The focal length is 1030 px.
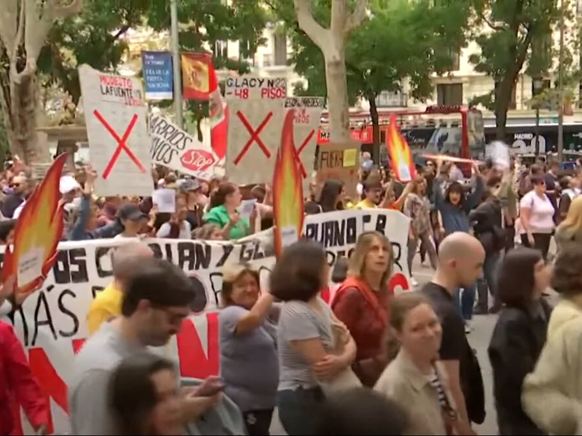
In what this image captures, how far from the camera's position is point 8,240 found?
674 centimetres

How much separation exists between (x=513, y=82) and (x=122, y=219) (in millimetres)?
29989

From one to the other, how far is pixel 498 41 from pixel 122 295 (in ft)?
104

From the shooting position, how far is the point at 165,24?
3343cm

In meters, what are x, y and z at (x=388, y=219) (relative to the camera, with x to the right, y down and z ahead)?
(0.73, 0.01, 7.72)

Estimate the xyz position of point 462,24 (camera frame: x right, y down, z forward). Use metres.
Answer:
(5.77, -6.53, 34.35)

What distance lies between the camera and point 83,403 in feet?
9.91

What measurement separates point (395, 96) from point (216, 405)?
48.4m

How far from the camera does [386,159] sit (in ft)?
118

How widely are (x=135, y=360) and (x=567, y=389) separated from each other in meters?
1.58

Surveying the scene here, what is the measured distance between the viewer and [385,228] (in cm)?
770

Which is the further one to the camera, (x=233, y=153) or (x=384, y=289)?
(x=233, y=153)

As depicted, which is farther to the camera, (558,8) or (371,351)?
(558,8)

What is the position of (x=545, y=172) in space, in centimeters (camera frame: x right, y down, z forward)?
(466, -83, 1864)

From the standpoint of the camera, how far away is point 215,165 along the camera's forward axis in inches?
473

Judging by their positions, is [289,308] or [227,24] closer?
[289,308]

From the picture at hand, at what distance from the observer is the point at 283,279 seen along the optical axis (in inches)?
167

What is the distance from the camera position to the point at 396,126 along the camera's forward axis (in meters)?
13.0

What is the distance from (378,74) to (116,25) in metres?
8.91

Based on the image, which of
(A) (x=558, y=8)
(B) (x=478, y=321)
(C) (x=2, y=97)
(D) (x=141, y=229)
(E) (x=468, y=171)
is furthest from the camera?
(A) (x=558, y=8)

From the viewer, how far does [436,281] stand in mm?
4385

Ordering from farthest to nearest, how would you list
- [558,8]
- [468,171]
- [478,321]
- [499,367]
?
[558,8] → [468,171] → [478,321] → [499,367]

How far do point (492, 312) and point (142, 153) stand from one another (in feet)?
16.2
